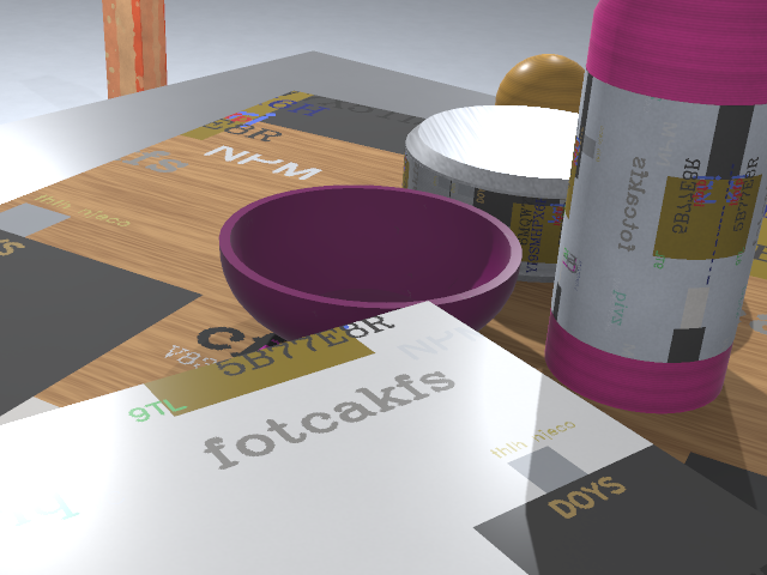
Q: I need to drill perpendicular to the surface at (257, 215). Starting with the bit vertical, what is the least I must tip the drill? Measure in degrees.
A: 85
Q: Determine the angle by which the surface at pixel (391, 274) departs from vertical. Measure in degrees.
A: 57
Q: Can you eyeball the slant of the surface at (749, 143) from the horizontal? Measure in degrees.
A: 90
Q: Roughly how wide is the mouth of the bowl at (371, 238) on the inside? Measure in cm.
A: 7.6
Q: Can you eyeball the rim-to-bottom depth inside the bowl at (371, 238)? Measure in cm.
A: 2.5
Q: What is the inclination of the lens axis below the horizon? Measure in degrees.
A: 26
